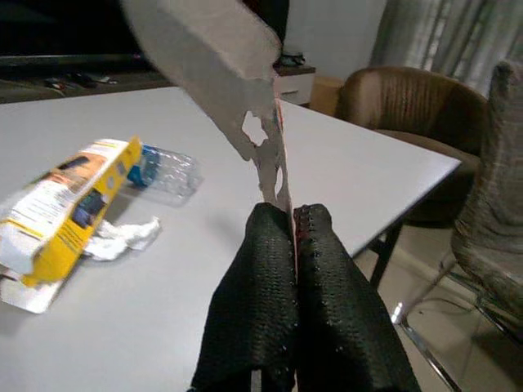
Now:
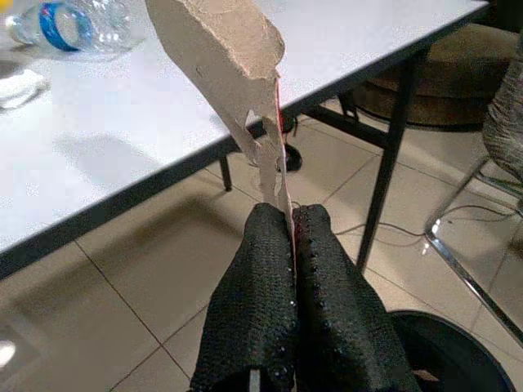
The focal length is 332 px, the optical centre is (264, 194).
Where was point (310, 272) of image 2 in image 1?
on the gripper
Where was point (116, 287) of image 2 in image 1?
hidden
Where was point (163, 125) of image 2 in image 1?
hidden
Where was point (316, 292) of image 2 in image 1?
on the gripper
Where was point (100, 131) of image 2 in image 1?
hidden
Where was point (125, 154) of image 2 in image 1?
hidden
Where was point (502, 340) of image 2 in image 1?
out of view
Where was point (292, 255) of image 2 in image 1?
on the gripper
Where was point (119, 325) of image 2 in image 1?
out of view
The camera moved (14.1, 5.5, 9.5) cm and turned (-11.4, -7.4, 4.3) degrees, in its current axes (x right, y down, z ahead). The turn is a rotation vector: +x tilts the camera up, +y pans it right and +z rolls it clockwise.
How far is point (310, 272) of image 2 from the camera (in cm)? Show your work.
Match in image 1: it moves with the camera, so can't triangulate
Depth by eye ≈ 6.7 cm
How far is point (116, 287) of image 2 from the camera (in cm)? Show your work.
Match in image 1: hidden, so can't triangulate
Depth by eye ≈ 96.7 cm
